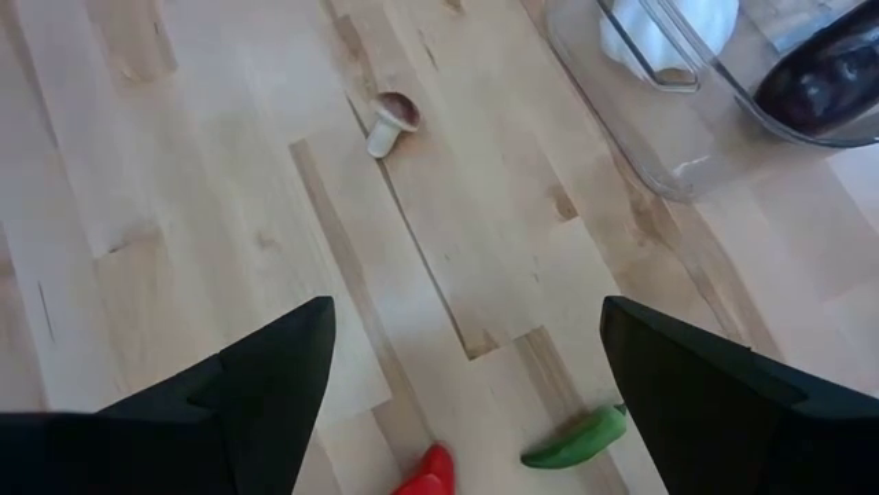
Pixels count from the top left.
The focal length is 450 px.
- wrist-cam fingertip alignment to the small green pepper: 0.06 metres right, then 0.10 metres down
- finger-to-small mushroom gap: 0.16 metres
- forward gap from fingertips along the approach axis to the small green pepper: 0.07 metres
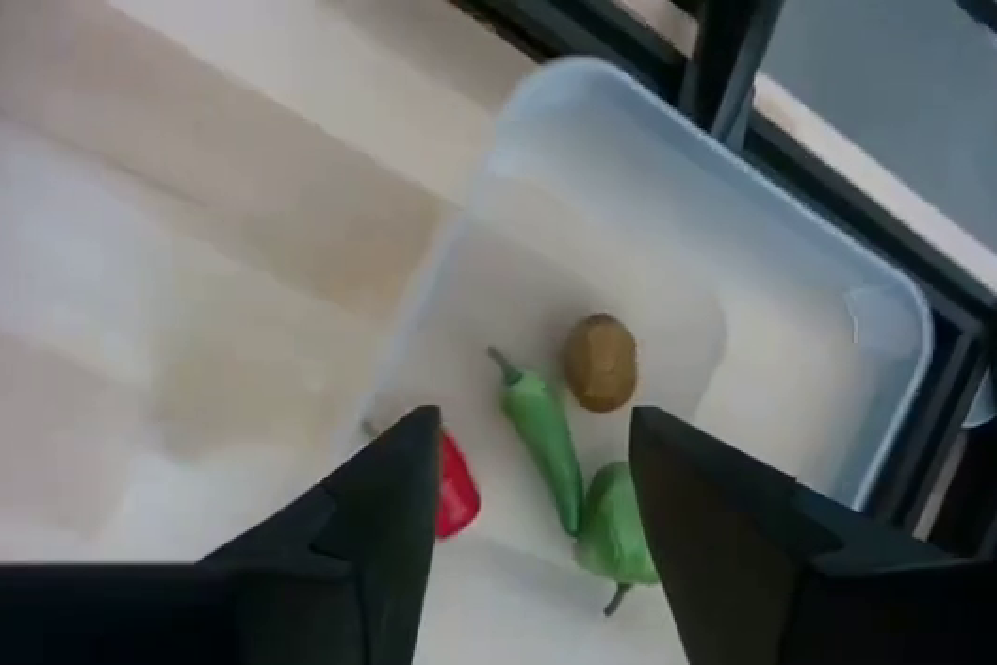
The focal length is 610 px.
- wrist-cam fingertip alignment to the green pepper: 0.03 metres right, then 0.06 metres down
- finger-to-green chili gap: 0.08 metres
- forward gap from fingertips along the approach axis to the green pepper: 0.06 metres
